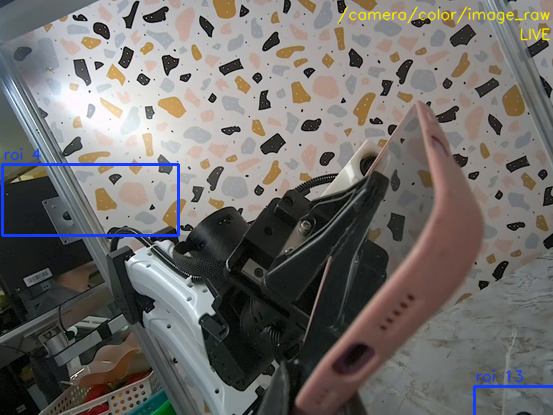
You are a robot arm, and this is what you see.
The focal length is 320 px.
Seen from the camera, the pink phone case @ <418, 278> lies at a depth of 2.2 in.
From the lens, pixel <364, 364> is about 2.7 in away.
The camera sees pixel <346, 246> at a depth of 5.6 in.
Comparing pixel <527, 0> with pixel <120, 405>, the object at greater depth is pixel <120, 405>.
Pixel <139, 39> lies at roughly 30.3 in from the camera.
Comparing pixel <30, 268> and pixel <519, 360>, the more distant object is pixel <30, 268>.
